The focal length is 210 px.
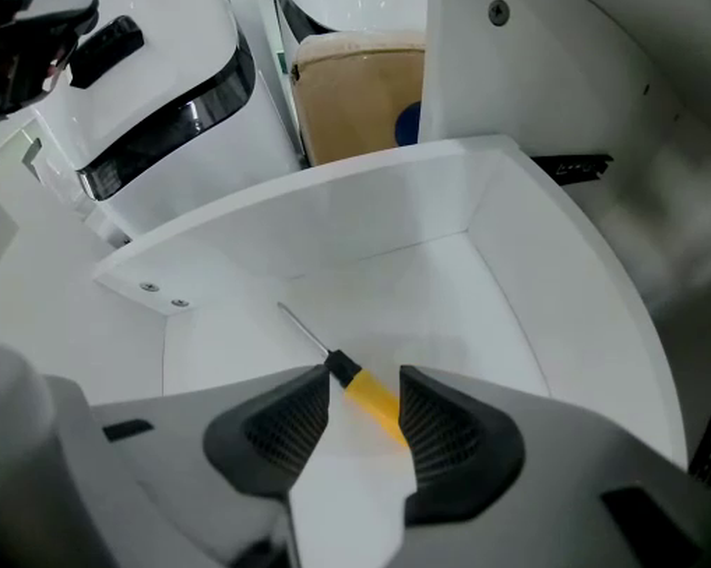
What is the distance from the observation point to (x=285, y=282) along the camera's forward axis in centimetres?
15.7

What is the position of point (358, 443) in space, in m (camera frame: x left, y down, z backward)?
(-0.001, 0.098, -0.115)

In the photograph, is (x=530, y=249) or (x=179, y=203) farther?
(x=179, y=203)

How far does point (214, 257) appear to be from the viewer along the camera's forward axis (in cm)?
11.7

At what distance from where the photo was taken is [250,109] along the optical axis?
0.36 metres

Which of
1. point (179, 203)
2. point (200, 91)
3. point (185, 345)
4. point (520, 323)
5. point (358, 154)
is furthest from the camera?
point (179, 203)

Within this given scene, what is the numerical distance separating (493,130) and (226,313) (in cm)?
23.9

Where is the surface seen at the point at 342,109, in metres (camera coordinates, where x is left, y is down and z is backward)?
(0.014, -0.175, -0.170)

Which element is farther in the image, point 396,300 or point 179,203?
point 179,203

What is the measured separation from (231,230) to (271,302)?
0.213 ft

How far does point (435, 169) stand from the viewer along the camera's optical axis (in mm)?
100

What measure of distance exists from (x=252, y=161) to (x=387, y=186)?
1.722ft

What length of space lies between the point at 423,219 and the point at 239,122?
500mm

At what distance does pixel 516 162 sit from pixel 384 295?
115mm

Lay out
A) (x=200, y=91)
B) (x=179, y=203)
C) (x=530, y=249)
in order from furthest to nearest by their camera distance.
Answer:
1. (x=179, y=203)
2. (x=200, y=91)
3. (x=530, y=249)

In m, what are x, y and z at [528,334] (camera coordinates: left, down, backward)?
(-0.111, 0.035, -0.112)

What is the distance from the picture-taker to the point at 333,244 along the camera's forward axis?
0.14 m

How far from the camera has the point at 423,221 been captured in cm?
13.4

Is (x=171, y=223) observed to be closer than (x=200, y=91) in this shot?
Yes

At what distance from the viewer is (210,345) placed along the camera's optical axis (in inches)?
5.77

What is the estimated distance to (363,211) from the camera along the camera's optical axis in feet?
0.38

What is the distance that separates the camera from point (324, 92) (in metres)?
0.15

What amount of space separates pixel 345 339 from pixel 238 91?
54.9 cm
